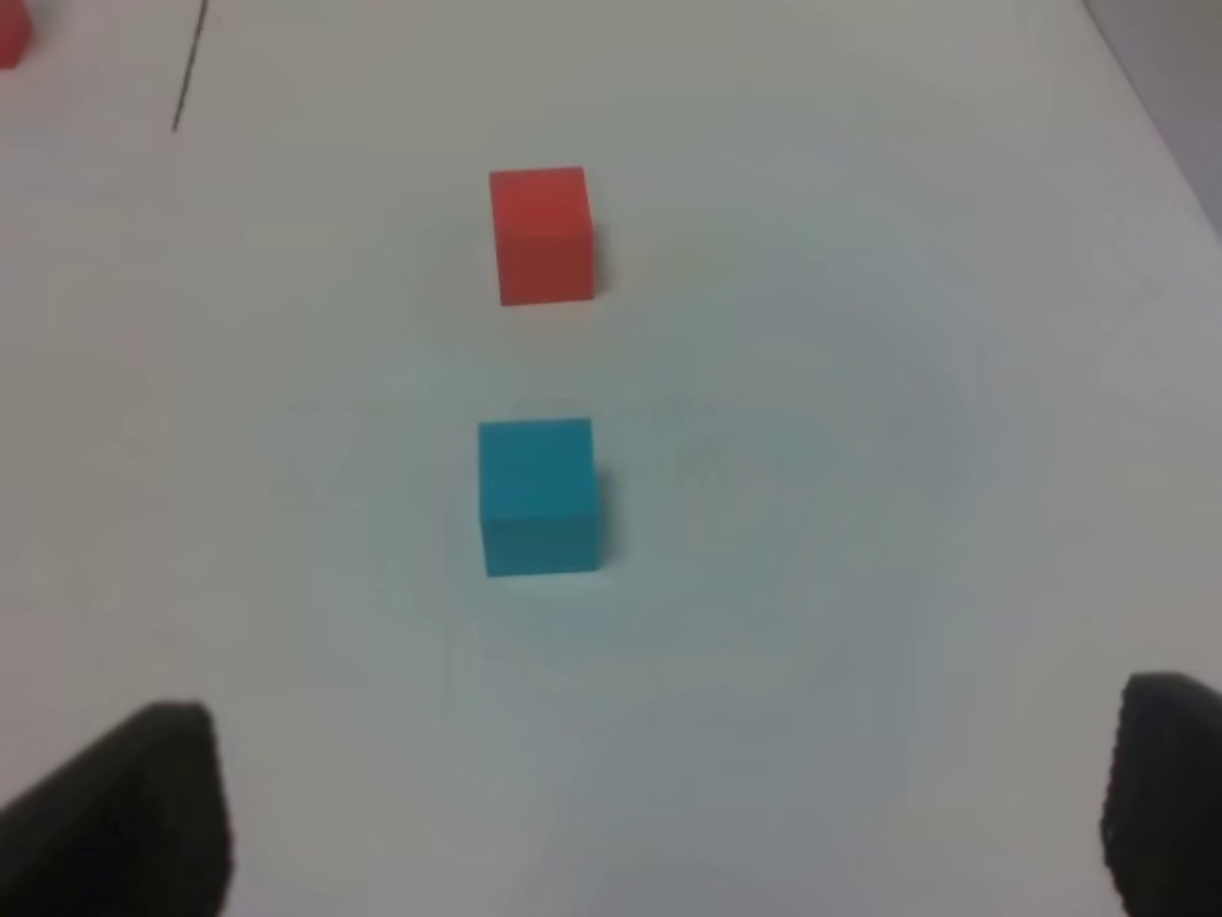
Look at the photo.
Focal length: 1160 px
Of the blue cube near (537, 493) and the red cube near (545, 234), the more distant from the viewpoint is the red cube.
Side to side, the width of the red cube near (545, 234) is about 0.041 m.
